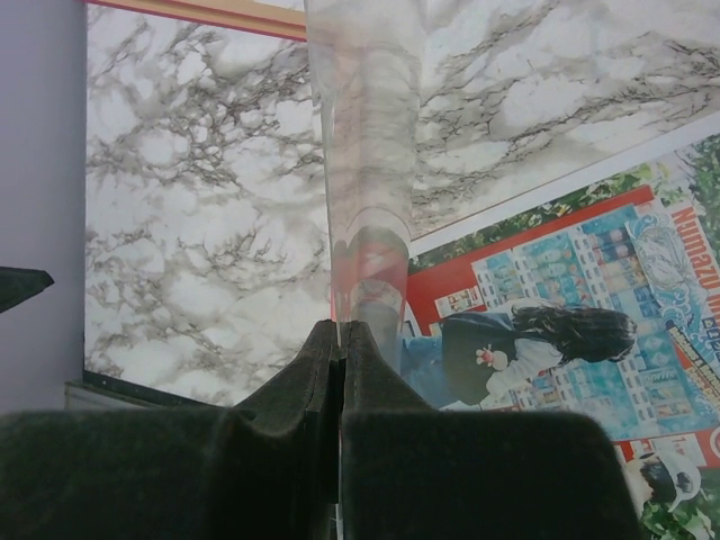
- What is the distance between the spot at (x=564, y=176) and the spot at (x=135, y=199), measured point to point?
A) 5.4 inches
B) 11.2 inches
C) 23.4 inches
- C
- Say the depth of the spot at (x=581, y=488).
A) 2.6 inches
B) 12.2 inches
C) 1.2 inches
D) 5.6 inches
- C
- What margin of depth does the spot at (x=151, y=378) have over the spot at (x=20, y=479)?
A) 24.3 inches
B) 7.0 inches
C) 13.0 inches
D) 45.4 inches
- A
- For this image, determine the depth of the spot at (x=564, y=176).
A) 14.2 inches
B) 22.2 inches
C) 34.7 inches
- A
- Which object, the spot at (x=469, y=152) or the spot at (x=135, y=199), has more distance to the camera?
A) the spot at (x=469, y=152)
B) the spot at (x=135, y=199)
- B
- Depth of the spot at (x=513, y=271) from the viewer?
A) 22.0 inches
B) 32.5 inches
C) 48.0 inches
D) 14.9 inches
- D
